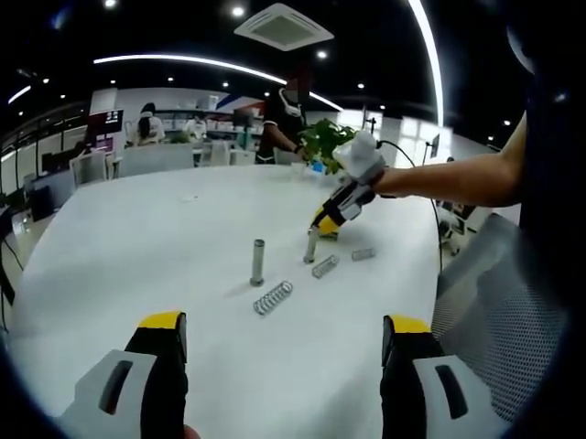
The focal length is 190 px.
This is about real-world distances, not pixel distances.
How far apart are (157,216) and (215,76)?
16.205ft

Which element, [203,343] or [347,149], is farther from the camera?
[347,149]

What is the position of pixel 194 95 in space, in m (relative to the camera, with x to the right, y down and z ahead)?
(-2.262, -3.093, 3.407)

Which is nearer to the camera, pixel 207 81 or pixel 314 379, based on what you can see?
pixel 314 379

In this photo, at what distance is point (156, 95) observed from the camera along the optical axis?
2.709m

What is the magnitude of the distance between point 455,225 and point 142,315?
138.62 inches

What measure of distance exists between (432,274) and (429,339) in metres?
0.297

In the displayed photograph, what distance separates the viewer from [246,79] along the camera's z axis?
376.4 centimetres

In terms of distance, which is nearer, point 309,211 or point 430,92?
point 309,211

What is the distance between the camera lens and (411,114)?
11.804 ft

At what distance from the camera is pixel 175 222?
344 mm

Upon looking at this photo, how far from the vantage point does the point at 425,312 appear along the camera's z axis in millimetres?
199

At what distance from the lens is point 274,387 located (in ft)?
0.368

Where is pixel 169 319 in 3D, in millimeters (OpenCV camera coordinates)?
(-61, 48, 77)

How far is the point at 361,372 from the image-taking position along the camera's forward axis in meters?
0.128

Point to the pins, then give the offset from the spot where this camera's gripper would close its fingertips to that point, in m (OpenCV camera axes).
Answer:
(257,262), offset (-0.040, -0.018, 0.097)

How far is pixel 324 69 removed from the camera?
3.290m

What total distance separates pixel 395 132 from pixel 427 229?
15.795 feet
